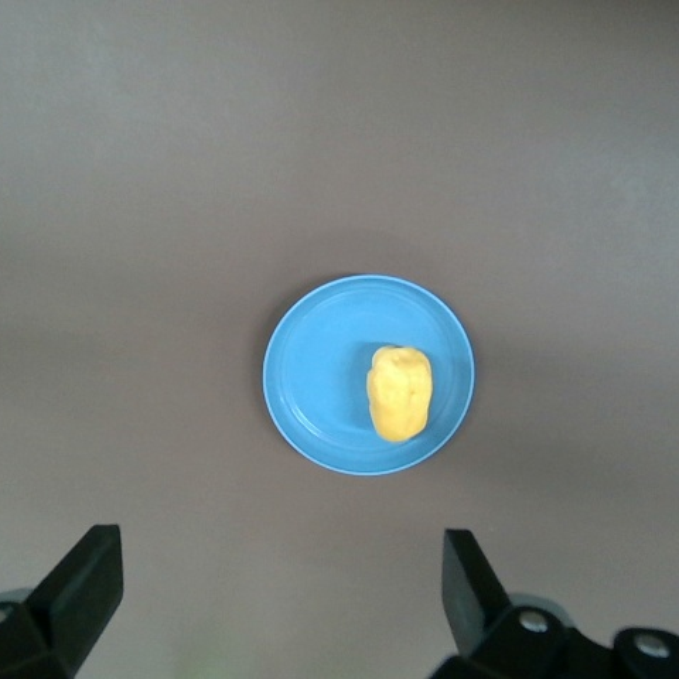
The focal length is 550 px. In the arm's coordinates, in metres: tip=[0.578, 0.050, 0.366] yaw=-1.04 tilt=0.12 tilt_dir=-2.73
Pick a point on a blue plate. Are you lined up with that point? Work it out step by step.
Blue plate: at (324, 343)
Spot straight below the gripper: (313, 315)
Gap right in the image ≈ 0.010 m
Gap up in the image ≈ -0.027 m
Image right, in the arm's axes = (cos(yaw), sin(yaw)) = (cos(-1.04), sin(-1.04)) = (0.506, -0.862)
Image up, in the arm's axes = (-sin(yaw), cos(yaw)) = (0.862, 0.506)
Move = gap right × image right + gap up × image up = 0.010 × (0.506, -0.862) + (-0.027) × (0.862, 0.506) = (-0.018, -0.022) m
Target = tip + move = (0.578, 0.050) + (-0.018, -0.022) = (0.560, 0.028) m
Distance to move = √((-0.018)² + (-0.022)²) = 0.028 m
Lined up (within 0.02 m)? 0.028 ≥ 0.02, so no
